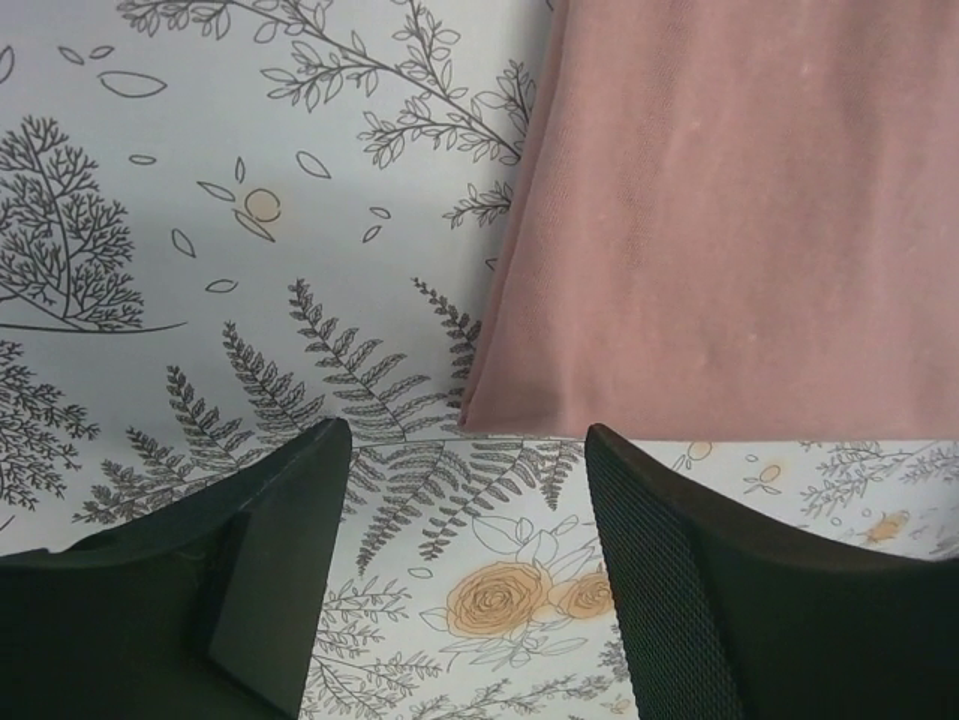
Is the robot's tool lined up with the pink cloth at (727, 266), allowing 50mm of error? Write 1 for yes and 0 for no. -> 0
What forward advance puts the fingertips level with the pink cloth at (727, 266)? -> The pink cloth at (727, 266) is 4.0cm ahead.
